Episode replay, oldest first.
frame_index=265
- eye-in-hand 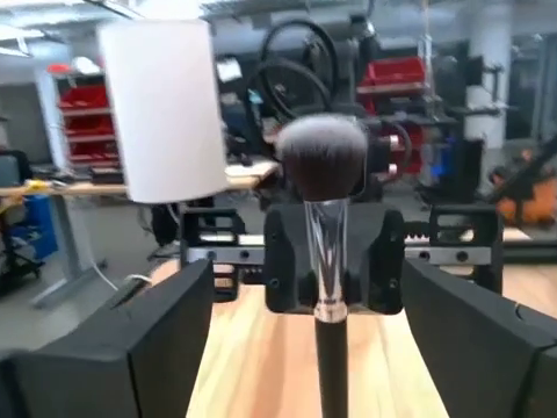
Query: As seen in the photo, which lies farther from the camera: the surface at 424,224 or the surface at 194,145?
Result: The surface at 194,145
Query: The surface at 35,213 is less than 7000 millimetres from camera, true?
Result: Yes
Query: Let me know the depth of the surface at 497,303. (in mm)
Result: About 75 millimetres
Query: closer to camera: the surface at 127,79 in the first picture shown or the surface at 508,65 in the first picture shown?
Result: The surface at 127,79 in the first picture shown
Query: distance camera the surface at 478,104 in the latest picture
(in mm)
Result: About 3498 millimetres
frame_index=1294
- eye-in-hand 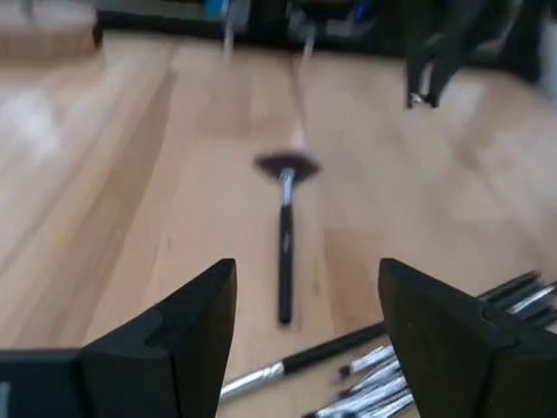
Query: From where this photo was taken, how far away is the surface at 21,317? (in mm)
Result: About 158 millimetres
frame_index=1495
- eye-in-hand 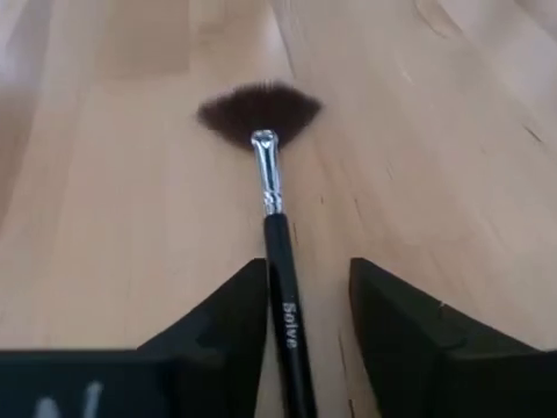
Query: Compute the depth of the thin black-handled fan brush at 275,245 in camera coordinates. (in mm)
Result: About 96 millimetres
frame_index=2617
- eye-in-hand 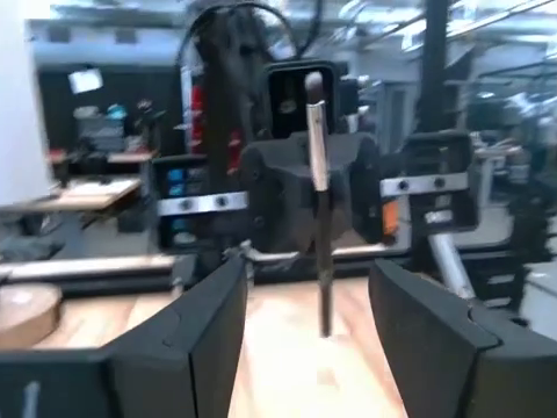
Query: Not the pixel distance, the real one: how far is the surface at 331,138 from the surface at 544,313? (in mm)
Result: About 2556 millimetres
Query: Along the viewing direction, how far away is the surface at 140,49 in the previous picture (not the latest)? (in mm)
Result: About 168 millimetres
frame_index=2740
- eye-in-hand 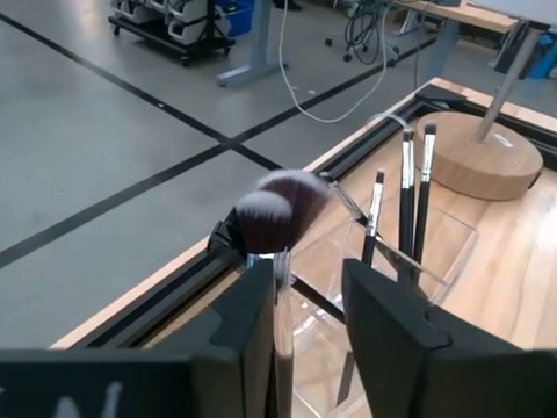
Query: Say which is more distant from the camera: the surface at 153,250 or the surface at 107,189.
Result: The surface at 107,189
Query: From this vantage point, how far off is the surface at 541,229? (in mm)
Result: About 367 millimetres
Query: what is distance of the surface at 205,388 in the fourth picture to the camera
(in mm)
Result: About 66 millimetres
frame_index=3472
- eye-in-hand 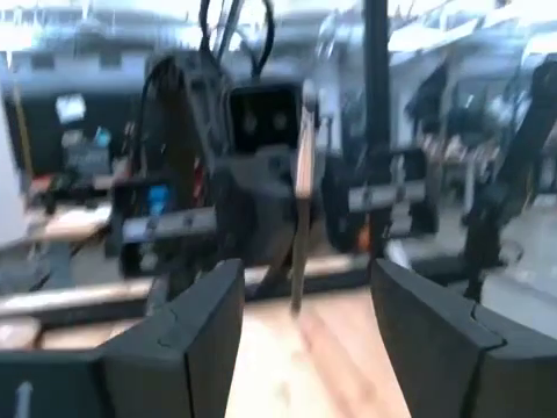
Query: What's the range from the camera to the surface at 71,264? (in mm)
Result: About 2009 millimetres
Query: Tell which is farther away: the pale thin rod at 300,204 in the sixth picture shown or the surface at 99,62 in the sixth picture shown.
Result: The surface at 99,62 in the sixth picture shown
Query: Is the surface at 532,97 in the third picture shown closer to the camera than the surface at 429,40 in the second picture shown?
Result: Yes
